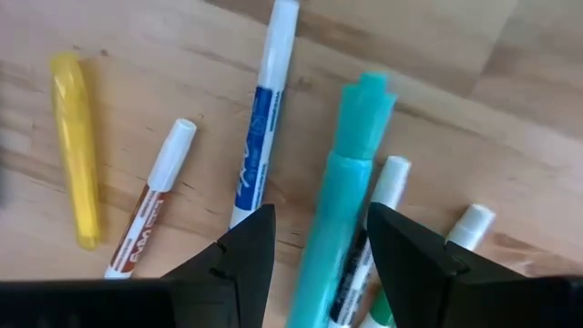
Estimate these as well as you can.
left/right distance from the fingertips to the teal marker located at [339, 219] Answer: Right by 0.5 centimetres
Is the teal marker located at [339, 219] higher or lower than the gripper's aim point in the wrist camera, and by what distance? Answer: Down by 0.2 centimetres
